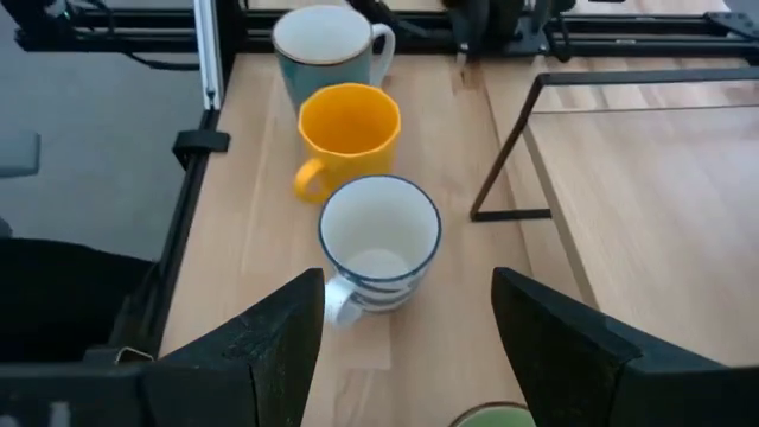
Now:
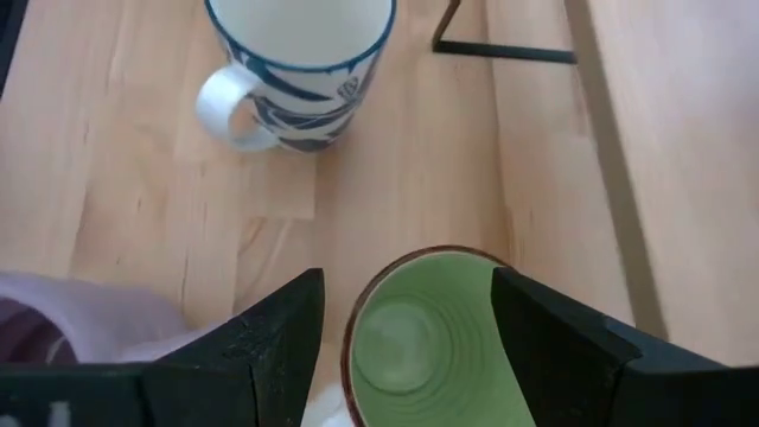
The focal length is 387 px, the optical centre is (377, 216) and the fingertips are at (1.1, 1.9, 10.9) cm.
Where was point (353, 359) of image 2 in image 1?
out of view
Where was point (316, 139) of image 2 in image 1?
[390, 308]
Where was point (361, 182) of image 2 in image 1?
[425, 334]
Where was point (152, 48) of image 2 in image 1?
[267, 244]
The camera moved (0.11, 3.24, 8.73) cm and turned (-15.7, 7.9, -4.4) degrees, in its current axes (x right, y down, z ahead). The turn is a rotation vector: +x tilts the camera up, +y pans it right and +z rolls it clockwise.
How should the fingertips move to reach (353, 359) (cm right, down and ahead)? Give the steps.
In image 1: out of view, so can't triangulate
Depth by eye ≈ 13.7 cm
Right of the camera = (x − centre x) × depth / focal length = (353 − 377) × 13.7 / 387 = -0.8 cm
Down from the camera = (y − centre y) × depth / focal length = (359 − 216) × 13.7 / 387 = 5.1 cm
From the fingertips = (right, down, depth) − fingertips = (-0.8, 5.1, 13.7) − (1.1, 1.9, 10.9) = (-1.9, 3.2, 2.8) cm
Is that point where the fingertips would close? no
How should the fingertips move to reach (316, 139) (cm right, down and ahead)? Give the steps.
In image 1: (390, 308)
Lens distortion: small
Without the rotation = (390, 308) rotated by (15.7, -7.9, 4.4) degrees = (334, 199)
Disparity in y = 199 − 139 = 60 px
Pixels from centre = 199 − 216 = -17 px
Depth = (focal length × move down − pixels from centre × move ahead) / disparity = (387 × 3.24 − (-17) × 8.73) / 60 = (1253.88 − (-148.41)) / 60 = 1402.29 / 60 = 23.4 cm
Right of the camera = (x − centre x) × depth / focal length = (316 − 377) × 23.4 / 387 = -3.7 cm
Down from the camera = (y − centre y) × depth / focal length = (139 − 216) × 23.4 / 387 = -4.7 cm
From the fingertips = (right, down, depth) − fingertips = (-3.7, -4.7, 23.4) − (1.1, 1.9, 10.9) = (-4.8, -6.6, 12.5) cm
Is that point where the fingertips would close? no
